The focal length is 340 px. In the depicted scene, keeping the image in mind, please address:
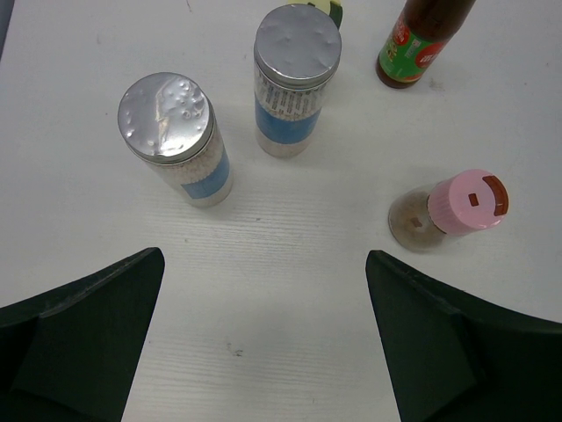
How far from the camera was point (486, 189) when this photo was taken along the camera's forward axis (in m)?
0.253

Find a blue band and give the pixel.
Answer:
(288, 127)

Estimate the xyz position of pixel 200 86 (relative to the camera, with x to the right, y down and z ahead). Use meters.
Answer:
(-0.083, -0.141, 0.371)

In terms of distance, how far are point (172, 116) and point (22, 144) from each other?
251 mm

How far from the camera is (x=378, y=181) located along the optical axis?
0.361 m

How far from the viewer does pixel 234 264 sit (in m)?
0.340

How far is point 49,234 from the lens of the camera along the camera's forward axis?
0.337 m

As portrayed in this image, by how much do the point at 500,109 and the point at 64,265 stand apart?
0.492m

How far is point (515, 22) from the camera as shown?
402 millimetres

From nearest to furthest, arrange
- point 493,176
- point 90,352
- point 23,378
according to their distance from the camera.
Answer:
point 23,378 → point 90,352 → point 493,176

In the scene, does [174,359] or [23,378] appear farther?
[174,359]

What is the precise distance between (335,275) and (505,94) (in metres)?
0.286

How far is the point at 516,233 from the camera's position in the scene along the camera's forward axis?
357 mm

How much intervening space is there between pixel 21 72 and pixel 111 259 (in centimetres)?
23.0

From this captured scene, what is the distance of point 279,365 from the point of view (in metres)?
0.324

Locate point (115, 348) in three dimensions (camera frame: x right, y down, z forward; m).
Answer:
(-0.051, 0.041, 0.106)

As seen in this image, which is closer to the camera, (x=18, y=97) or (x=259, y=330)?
(x=259, y=330)

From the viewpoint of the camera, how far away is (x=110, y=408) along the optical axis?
0.103 meters
